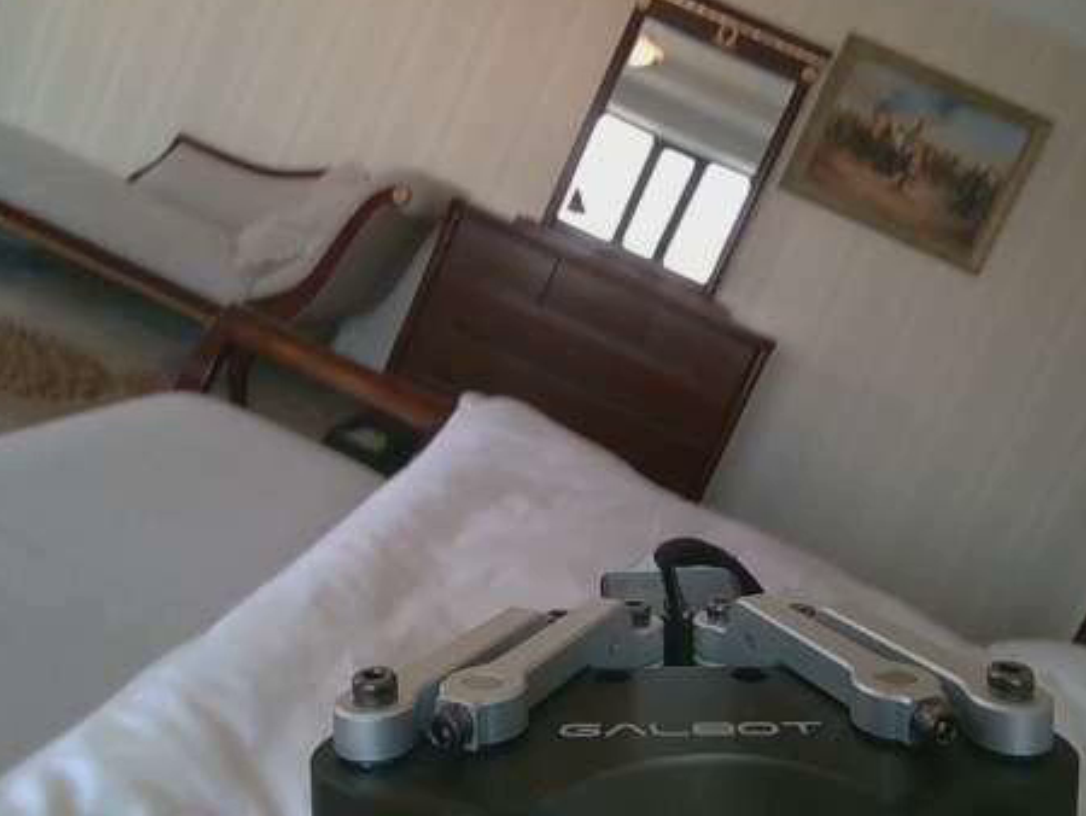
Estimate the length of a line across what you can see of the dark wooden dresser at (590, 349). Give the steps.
Real size ≈ 110.6 cm
Endpoints: (422, 278), (740, 413)
Apparent size = sqrt((740 - 422)^2 + (413 - 278)^2) = 345 px
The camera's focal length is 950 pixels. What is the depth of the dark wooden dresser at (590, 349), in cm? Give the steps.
Depth = focal length * real size / apparent size = 950 * 110.6 / 345 = 304.6 cm
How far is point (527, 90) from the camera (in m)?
3.414
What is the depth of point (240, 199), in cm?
339.0
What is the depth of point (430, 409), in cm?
162.1
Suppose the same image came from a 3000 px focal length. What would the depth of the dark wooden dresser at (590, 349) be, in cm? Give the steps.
Depth = focal length * real size / apparent size = 3000 * 110.6 / 345 = 961.7 cm
